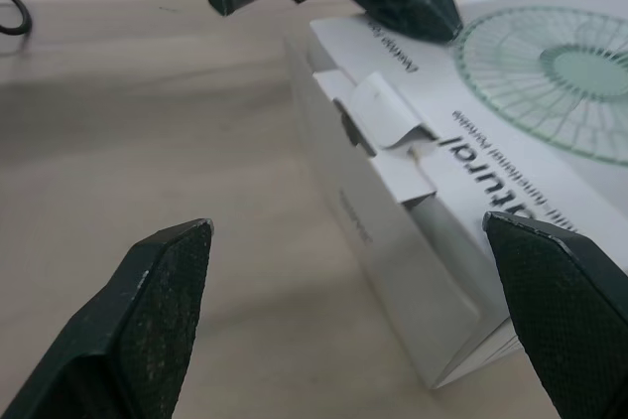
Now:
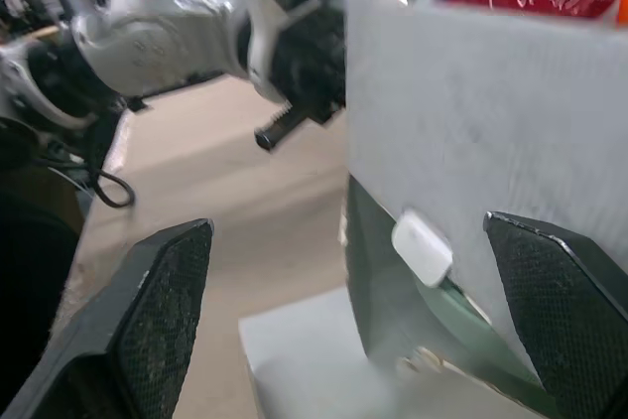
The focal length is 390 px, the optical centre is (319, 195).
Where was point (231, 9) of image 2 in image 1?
out of view
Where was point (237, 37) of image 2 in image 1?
out of view
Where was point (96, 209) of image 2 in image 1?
out of view
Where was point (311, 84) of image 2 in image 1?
out of view
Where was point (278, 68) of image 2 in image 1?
out of view
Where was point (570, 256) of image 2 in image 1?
on the gripper
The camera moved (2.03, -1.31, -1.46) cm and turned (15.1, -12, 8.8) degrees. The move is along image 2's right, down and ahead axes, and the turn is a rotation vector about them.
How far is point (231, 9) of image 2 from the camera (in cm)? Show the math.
Same point in image 1: out of view, so can't triangulate
Depth by eye: about 23.6 cm
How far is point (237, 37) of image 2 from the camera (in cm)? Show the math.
Same point in image 1: out of view, so can't triangulate
Depth by eye: about 24.1 cm
